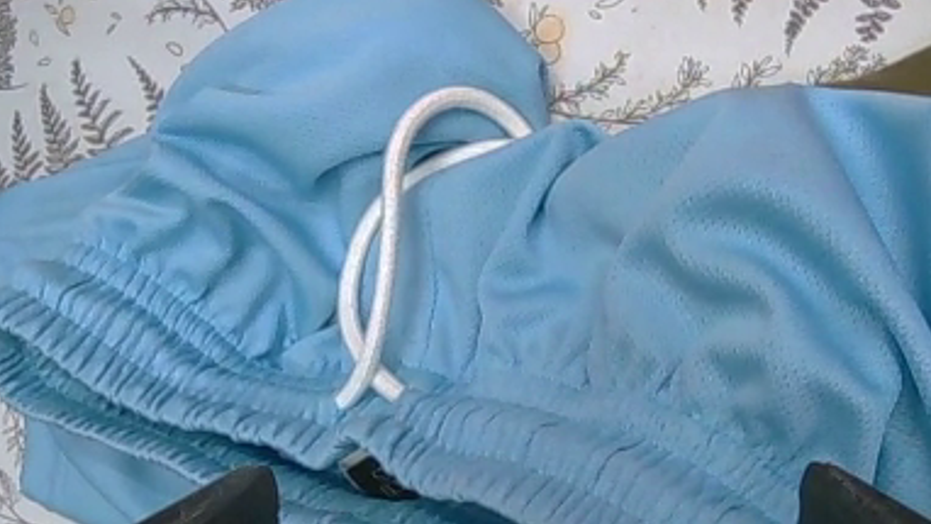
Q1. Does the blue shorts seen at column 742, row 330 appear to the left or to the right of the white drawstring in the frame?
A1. right

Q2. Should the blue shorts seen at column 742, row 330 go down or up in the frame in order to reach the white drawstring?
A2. up

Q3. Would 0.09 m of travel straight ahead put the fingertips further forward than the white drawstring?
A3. no

